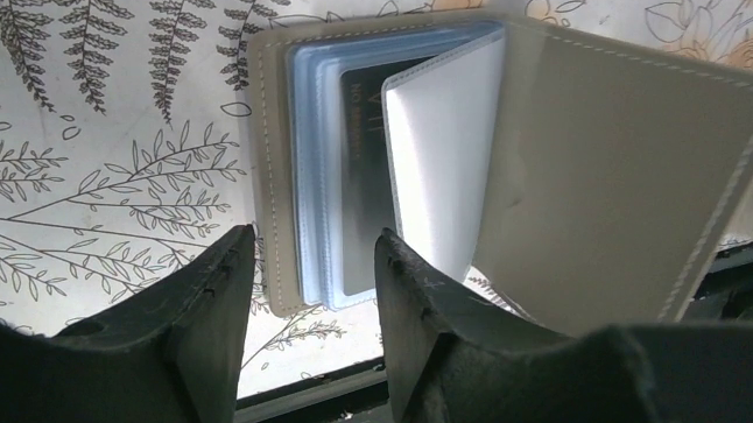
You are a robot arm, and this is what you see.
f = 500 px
The TCP must translate sideways to align with the card holder at (628, 169), by 3 inches to the right.
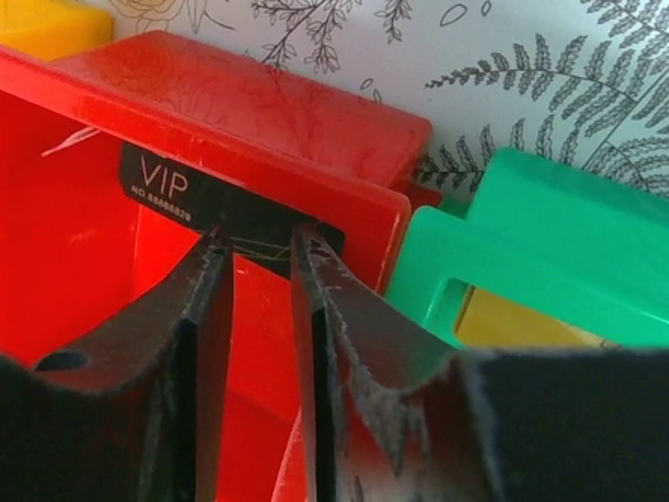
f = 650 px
The TCP must translate sideways to align with the red bin at (61, 244), by 3 inches to the left.
